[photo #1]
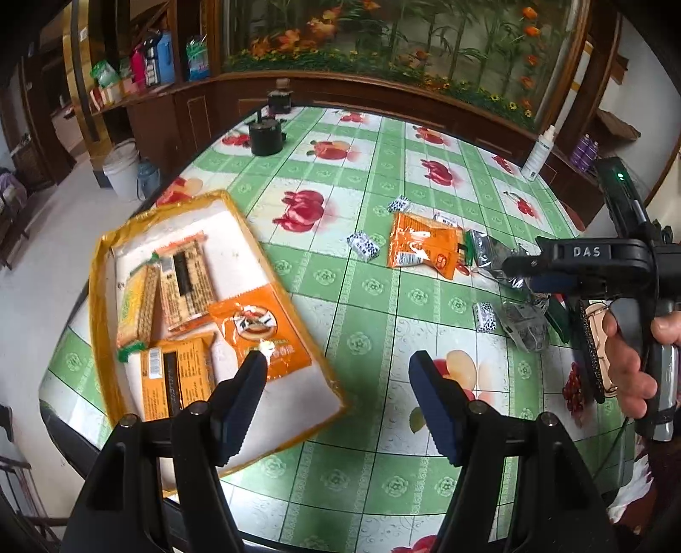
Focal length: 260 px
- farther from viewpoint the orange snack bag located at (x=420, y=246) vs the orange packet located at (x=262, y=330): orange snack bag
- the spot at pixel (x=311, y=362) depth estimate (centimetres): 22.1
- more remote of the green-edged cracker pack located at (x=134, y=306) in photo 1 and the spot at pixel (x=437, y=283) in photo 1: spot at pixel (x=437, y=283) in photo 1
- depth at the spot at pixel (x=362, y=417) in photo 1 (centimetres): 20.3
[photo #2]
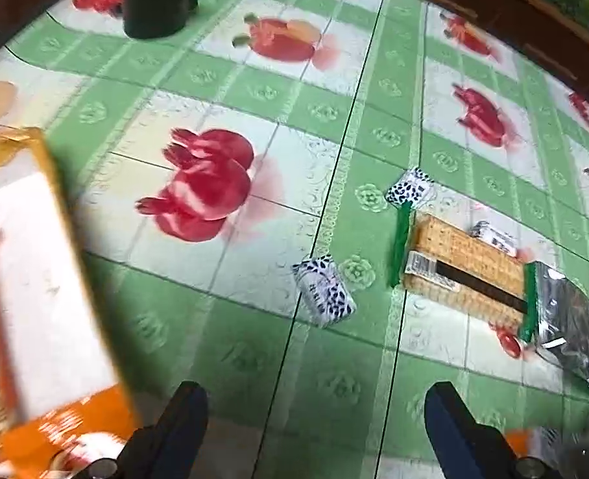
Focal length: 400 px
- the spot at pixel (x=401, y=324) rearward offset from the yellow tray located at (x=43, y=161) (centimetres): 3.7
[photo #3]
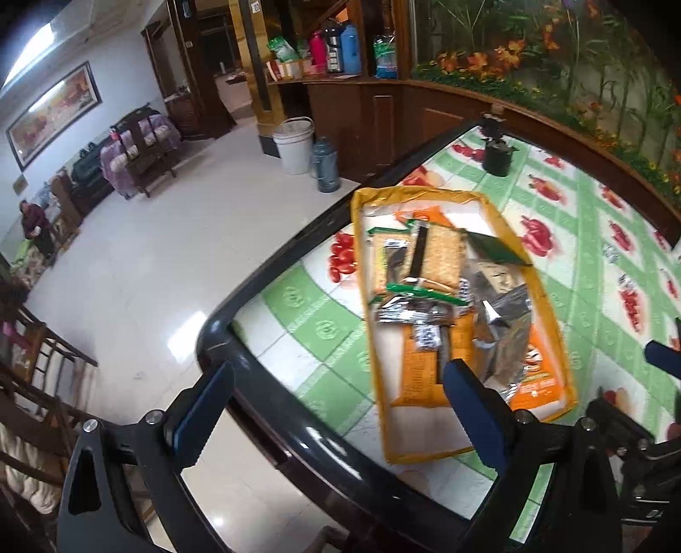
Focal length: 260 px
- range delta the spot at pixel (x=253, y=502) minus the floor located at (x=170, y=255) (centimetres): -85.8
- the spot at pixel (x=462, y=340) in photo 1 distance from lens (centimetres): 25.3
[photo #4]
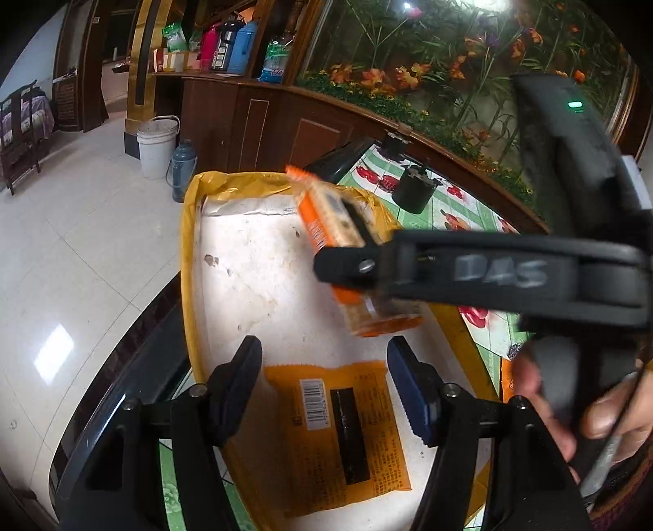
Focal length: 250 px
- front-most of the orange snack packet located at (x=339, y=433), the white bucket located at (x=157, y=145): orange snack packet
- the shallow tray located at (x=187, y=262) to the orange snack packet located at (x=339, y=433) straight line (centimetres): 12.6
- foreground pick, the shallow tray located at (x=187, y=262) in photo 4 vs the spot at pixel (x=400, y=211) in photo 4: shallow tray located at (x=187, y=262) in photo 4
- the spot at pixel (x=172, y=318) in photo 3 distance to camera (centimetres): 124.9
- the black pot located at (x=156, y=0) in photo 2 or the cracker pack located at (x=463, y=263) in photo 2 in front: cracker pack
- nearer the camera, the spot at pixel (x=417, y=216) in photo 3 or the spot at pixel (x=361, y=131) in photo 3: spot at pixel (x=417, y=216) in photo 3
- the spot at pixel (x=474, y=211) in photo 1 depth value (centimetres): 38.8
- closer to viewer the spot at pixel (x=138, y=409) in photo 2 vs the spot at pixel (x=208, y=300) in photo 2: spot at pixel (x=138, y=409) in photo 2
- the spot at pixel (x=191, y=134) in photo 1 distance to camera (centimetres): 114.8
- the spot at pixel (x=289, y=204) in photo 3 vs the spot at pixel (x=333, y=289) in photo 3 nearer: spot at pixel (x=333, y=289) in photo 3
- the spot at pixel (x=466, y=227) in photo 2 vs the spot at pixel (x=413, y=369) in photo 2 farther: spot at pixel (x=466, y=227) in photo 2
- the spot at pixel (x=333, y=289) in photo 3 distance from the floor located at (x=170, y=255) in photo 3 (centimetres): 174.6
